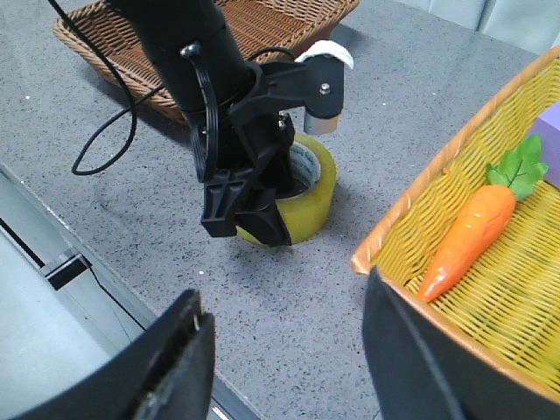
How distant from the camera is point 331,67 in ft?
0.918

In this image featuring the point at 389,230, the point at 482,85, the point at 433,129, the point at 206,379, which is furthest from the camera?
the point at 482,85

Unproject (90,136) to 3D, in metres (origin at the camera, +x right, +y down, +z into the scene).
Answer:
(-0.209, -0.070, 0.486)

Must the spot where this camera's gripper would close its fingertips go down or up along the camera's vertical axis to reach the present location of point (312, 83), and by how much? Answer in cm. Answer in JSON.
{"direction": "up", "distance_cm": 10.8}

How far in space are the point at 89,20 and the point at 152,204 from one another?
282 mm

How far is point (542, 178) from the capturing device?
0.446 m

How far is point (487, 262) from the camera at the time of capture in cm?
37.9

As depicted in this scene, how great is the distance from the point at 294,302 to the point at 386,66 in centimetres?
38.8

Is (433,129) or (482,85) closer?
(433,129)

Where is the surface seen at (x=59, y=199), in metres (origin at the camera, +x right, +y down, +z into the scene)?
(-0.213, 0.000, 0.424)

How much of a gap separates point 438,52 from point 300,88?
1.416 feet

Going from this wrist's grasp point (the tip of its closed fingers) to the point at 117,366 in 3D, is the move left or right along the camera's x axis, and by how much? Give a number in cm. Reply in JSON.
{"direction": "left", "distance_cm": 3.1}

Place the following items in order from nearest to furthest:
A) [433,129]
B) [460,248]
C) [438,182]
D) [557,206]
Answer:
[460,248]
[438,182]
[557,206]
[433,129]

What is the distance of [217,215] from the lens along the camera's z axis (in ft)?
0.963

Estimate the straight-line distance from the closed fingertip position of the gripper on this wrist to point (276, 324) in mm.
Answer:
240

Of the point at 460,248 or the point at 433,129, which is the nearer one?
the point at 460,248

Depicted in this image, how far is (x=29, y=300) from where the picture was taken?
1217 mm

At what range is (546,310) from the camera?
0.353 meters

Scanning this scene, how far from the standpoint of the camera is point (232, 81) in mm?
284

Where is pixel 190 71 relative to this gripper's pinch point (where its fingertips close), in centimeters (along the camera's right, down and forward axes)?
(-5.8, -11.3, 15.8)

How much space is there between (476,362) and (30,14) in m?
0.782

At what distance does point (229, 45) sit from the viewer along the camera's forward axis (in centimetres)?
27.8

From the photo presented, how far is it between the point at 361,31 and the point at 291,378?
1.740 feet

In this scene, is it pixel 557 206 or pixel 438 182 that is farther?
pixel 557 206

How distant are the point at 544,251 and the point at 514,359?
119 mm

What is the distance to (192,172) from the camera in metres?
0.455

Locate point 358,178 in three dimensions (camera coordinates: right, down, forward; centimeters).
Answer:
(8.6, -2.3, 45.8)
